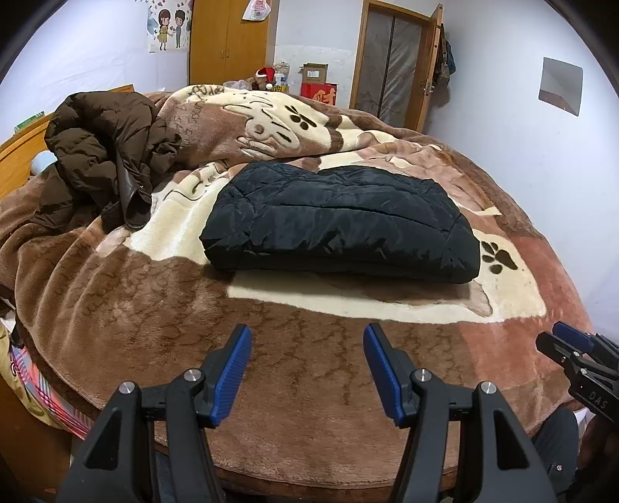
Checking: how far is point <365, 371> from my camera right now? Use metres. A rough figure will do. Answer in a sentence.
Looking through the camera, point <365, 371> is about 0.28m away.
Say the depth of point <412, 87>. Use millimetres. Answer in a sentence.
The depth of point <412, 87> is 2187mm.
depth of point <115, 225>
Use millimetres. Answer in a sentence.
Point <115, 225> appears at a camera distance of 436mm.
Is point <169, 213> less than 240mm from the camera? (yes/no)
no
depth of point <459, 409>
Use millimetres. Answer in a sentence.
Measured from the camera, point <459, 409> is 60mm away.
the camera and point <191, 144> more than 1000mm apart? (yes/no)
no
